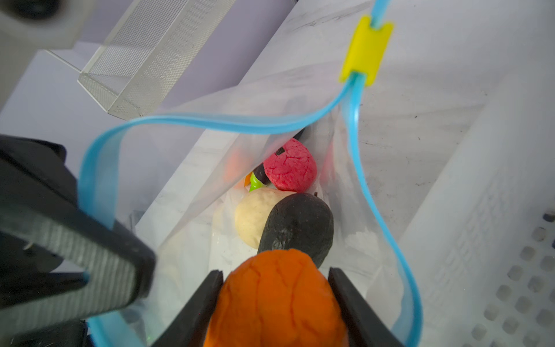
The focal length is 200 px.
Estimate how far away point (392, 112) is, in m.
0.245
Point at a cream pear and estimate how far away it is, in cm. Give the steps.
Location: (255, 219)
Endpoints: (240, 237), (273, 189)
Size in the image = sqrt((273 - 240)^2 + (237 - 189)^2) = 58 px
Actual size: about 6.3 cm
Depth = focal length * actual size / size in the image = 200 * 6.3 / 58 = 21.7 cm
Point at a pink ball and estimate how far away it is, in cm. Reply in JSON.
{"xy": [289, 169], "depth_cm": 23.7}
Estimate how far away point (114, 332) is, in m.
0.069
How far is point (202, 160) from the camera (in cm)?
45.1
